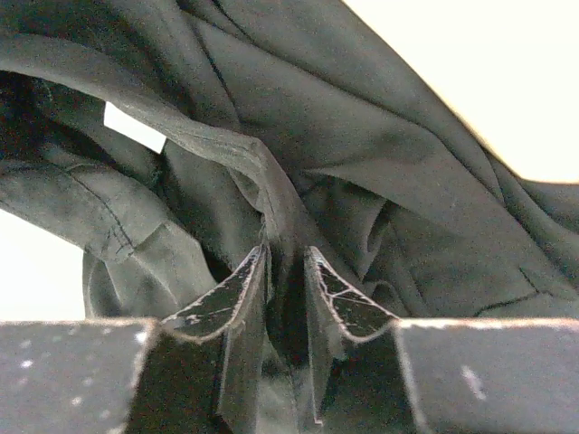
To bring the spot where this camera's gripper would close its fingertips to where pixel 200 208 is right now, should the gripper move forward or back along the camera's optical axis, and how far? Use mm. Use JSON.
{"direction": "forward", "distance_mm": 26}

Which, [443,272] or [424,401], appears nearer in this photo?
[424,401]

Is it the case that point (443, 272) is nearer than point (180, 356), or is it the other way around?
point (180, 356)

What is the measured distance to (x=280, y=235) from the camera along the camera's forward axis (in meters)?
0.136

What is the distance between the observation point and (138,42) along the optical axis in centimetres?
16.7

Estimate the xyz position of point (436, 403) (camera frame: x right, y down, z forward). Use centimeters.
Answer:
(1.3, 1.7, 3.2)

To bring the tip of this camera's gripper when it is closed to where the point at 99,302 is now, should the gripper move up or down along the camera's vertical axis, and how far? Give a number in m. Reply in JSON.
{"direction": "down", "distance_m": 0.029}

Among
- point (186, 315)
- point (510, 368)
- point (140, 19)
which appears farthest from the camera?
point (140, 19)

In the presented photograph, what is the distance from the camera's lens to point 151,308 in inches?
7.24

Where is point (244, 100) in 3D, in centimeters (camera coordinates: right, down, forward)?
(-2.1, -5.6, 16.7)

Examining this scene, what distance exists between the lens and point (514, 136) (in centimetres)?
14.0

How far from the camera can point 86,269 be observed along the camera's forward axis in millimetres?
203

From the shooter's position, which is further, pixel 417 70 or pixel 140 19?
pixel 140 19

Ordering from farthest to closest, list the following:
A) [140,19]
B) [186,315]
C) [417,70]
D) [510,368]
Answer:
[140,19]
[417,70]
[186,315]
[510,368]

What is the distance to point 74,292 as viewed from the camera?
262 millimetres

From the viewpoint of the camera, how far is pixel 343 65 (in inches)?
6.06

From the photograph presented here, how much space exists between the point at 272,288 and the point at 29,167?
0.426 feet

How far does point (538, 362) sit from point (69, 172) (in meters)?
0.194

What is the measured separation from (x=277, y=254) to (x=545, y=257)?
118mm

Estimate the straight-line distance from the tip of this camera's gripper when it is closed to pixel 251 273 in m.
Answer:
0.041

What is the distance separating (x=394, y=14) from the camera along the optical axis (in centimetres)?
12.9

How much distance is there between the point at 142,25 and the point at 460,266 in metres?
0.191

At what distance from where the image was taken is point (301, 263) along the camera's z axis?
0.470ft

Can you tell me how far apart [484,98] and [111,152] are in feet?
0.570

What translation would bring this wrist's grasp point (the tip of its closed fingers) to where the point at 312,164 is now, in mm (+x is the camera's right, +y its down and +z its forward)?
(13, -42, 18)

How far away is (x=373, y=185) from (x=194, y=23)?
110 millimetres

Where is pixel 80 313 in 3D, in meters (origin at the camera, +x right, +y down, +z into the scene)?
(-0.161, 0.073, 0.270)
